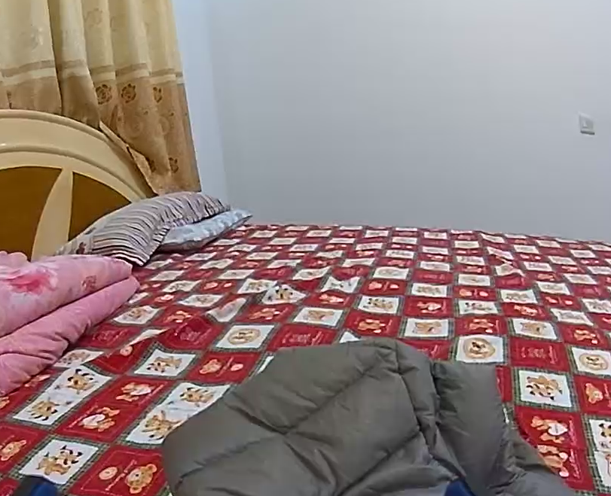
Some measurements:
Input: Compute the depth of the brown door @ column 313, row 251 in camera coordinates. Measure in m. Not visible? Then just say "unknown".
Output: unknown
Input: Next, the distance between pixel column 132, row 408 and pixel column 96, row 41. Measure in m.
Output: 1.50
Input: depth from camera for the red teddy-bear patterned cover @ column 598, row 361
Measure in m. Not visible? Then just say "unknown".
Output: 0.58
